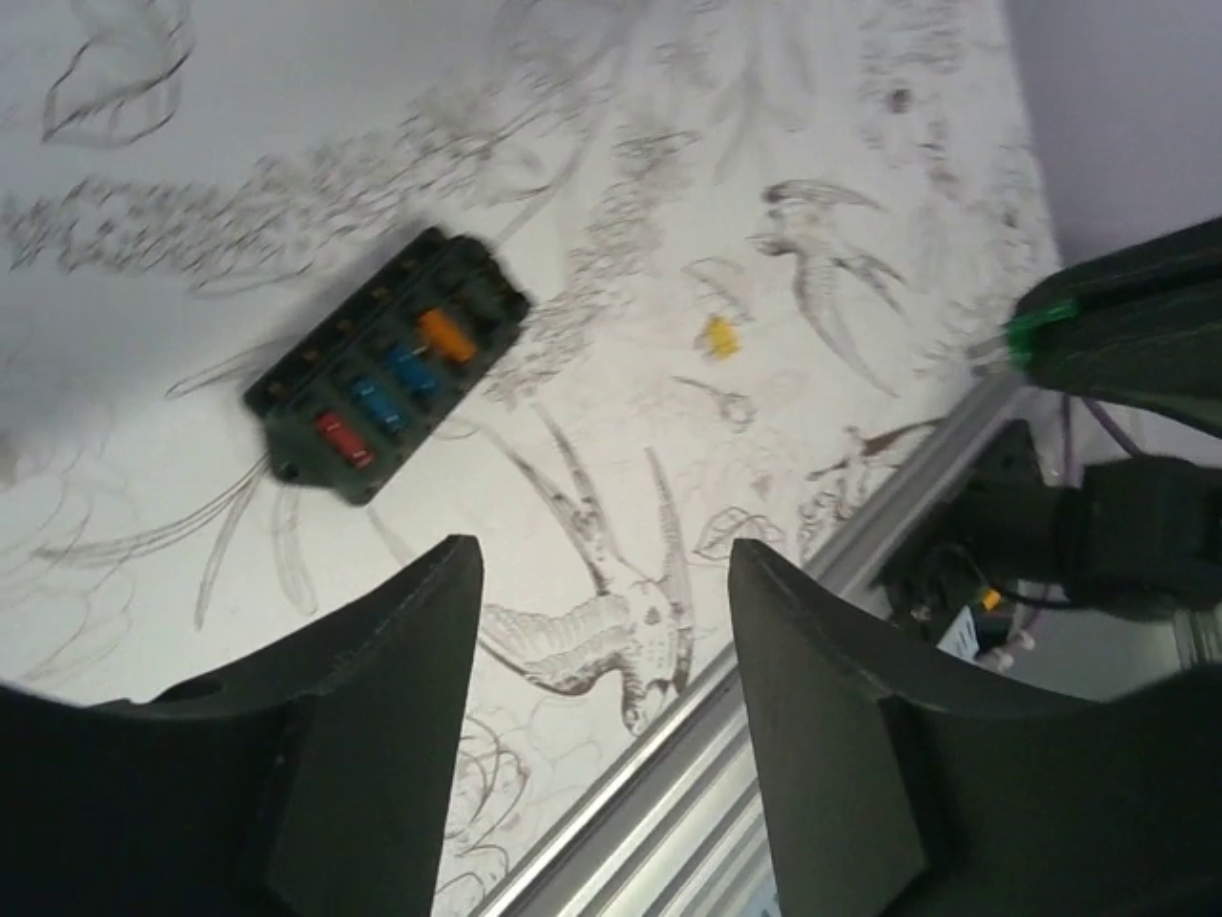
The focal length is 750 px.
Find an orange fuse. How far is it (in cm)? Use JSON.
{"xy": [443, 335], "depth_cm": 24.2}
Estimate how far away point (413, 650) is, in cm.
10.0
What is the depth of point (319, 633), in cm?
9.4
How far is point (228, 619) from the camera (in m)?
0.237
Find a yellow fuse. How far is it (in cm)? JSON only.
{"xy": [718, 333], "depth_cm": 36.7}
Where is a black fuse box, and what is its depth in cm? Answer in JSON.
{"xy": [350, 402], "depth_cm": 23.0}
